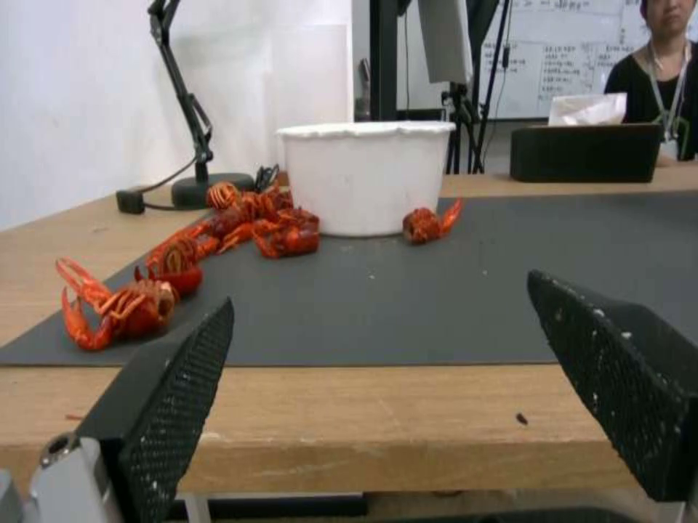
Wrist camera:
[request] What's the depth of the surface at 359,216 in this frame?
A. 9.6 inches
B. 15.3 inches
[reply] B.
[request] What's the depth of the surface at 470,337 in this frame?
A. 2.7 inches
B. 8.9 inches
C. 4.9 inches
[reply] B.
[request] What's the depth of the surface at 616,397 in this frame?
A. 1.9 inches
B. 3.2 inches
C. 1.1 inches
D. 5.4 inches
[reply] B.
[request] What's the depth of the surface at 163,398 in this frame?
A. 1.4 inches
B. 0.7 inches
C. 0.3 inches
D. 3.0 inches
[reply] D.
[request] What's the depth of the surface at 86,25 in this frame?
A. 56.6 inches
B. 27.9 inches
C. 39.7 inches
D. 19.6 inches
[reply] B.
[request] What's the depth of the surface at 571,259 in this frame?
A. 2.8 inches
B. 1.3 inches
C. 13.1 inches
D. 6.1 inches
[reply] C.
